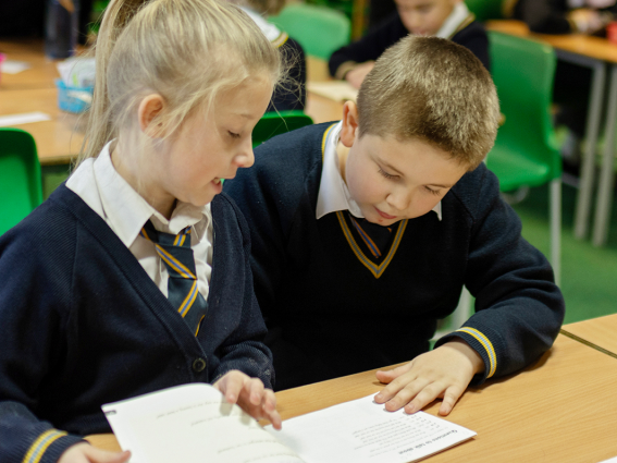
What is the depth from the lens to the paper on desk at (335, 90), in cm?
263.9
